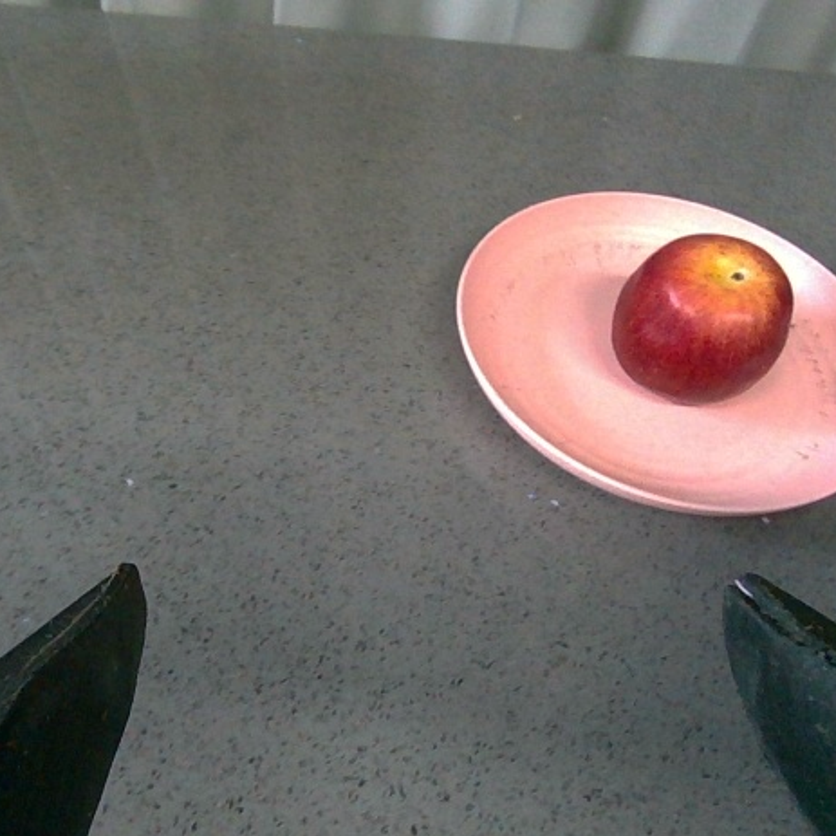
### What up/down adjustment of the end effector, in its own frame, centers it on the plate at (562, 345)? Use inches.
down by 3.1 in

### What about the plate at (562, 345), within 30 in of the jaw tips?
yes

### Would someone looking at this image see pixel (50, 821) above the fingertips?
no

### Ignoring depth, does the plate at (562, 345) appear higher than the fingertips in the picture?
yes

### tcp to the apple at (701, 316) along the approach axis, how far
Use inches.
approx. 9.0 in

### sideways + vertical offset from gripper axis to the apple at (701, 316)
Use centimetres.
right by 14.4 cm; down by 4.2 cm

